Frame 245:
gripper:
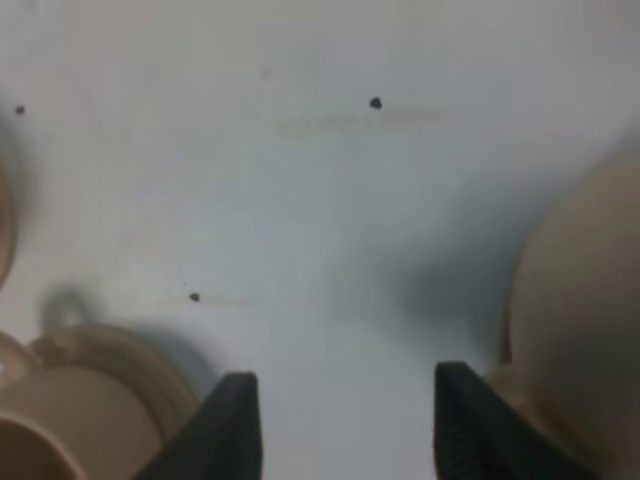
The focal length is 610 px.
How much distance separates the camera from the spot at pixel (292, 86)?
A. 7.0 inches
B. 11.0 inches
A. 7.0 inches
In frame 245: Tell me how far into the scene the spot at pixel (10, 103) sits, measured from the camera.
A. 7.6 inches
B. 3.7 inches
A. 7.6 inches
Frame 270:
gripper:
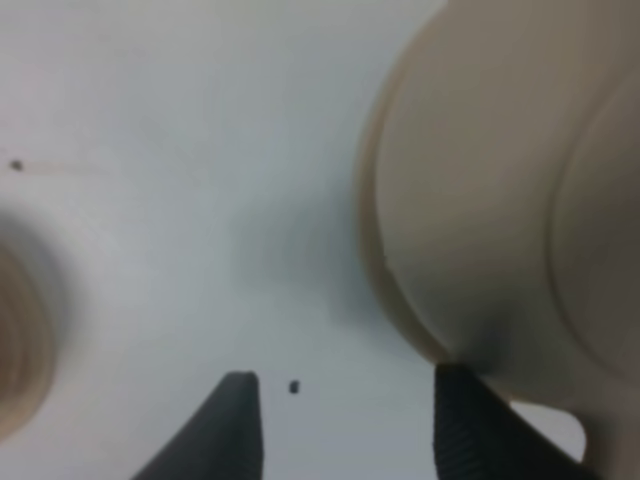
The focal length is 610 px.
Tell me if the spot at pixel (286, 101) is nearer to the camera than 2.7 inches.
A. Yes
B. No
B. No
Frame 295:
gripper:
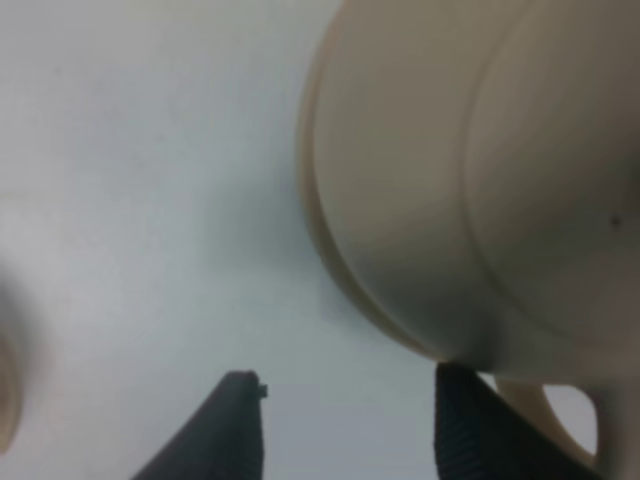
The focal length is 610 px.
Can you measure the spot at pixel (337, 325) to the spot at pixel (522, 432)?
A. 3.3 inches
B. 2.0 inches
A. 3.3 inches
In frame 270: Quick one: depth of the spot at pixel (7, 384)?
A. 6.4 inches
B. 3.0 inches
A. 6.4 inches
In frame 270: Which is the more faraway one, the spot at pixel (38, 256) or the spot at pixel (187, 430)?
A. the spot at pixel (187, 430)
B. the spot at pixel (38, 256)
B. the spot at pixel (38, 256)
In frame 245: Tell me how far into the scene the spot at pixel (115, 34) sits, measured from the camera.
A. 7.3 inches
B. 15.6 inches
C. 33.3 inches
A. 7.3 inches
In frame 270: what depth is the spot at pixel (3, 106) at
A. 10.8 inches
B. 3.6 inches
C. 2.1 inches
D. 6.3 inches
D. 6.3 inches
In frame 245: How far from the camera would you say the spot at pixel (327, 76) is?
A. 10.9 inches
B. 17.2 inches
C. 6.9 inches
C. 6.9 inches
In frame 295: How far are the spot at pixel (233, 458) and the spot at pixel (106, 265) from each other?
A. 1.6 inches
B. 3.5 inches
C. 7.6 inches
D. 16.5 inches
B. 3.5 inches
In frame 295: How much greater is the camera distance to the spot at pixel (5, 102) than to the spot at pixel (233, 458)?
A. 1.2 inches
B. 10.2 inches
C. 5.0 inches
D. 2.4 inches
D. 2.4 inches
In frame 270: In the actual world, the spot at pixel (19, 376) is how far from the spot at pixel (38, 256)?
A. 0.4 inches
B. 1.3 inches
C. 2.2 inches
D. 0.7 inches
B. 1.3 inches
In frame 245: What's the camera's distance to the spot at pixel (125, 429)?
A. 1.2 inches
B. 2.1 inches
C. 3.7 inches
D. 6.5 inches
D. 6.5 inches
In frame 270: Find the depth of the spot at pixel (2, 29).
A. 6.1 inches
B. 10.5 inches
A. 6.1 inches
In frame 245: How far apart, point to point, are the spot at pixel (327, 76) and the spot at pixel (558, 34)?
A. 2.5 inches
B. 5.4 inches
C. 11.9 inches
A. 2.5 inches
